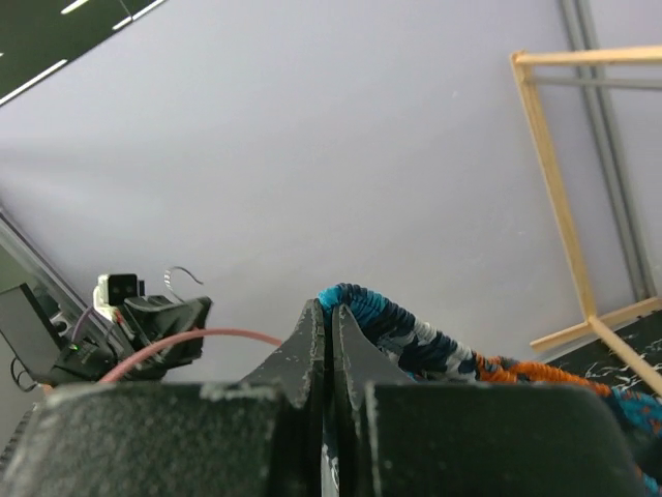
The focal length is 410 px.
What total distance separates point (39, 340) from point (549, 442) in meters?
0.82

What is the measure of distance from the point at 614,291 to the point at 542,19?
58.0 cm

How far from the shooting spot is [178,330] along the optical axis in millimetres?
450

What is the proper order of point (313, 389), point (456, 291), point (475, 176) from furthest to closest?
point (456, 291), point (475, 176), point (313, 389)

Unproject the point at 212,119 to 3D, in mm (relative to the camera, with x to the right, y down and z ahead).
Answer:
(-209, -227, 687)

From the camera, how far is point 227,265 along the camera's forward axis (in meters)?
0.79

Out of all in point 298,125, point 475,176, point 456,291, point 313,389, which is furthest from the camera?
point 456,291

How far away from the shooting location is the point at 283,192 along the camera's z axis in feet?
2.44

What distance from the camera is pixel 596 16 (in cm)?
61.6

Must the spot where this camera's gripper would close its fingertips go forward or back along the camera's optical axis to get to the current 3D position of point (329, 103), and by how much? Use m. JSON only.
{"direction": "forward", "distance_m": 0.539}

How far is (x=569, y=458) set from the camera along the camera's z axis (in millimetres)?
29

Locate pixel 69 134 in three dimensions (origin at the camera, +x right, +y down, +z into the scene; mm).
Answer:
(-451, -202, 682)

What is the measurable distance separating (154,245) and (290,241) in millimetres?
258

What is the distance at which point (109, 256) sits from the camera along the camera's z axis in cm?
77.1

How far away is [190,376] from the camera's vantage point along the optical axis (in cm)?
88.9

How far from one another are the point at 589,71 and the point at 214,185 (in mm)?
635

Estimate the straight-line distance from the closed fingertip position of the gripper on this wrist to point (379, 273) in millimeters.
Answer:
679

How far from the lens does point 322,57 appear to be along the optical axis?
66.0cm

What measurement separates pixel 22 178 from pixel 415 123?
699mm

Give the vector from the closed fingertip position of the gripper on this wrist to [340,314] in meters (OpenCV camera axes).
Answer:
(0.003, -0.001, -0.027)

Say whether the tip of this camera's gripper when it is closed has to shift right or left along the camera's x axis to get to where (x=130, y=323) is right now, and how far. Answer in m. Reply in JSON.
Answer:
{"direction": "left", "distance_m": 0.237}

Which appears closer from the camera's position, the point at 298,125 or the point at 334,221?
the point at 298,125

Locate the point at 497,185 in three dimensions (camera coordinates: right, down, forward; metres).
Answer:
(0.306, -0.127, 0.764)

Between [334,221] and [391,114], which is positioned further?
[334,221]

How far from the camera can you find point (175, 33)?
635mm

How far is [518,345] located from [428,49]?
25.75 inches
